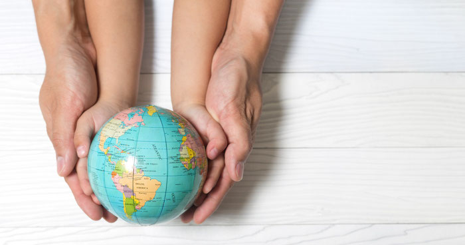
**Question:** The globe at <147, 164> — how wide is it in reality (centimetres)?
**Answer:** around 11.2 cm

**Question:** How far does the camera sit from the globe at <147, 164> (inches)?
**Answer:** around 23.1 in

